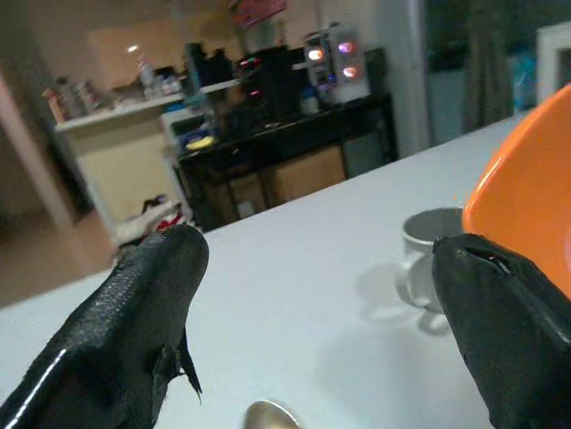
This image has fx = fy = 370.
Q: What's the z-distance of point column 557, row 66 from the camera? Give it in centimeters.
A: From the viewpoint of this photo, point column 557, row 66 is 125.3 centimeters away.
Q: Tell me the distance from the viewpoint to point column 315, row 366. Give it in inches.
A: From the viewpoint of this photo, point column 315, row 366 is 12.4 inches away.
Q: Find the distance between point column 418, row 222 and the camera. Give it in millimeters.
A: From the lens, point column 418, row 222 is about 349 millimeters away.
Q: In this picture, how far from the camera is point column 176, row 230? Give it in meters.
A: The estimated depth of point column 176, row 230 from the camera is 0.088 meters.
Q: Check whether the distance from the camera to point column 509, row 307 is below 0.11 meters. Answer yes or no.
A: yes
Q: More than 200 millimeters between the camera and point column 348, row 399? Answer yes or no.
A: yes
